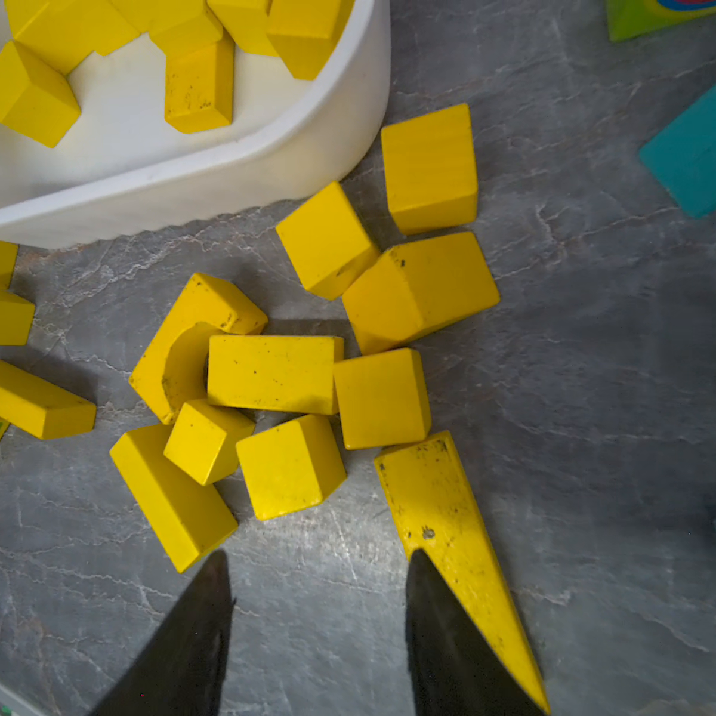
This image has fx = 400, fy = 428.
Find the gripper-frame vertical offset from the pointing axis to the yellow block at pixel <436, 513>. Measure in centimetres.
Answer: 2.7 down
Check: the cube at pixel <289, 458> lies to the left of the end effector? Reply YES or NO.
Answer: YES
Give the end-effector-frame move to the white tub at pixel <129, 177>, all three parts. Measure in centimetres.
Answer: 6.3 left, 7.5 up and 8.1 forward
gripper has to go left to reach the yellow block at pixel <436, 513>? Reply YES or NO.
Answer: NO
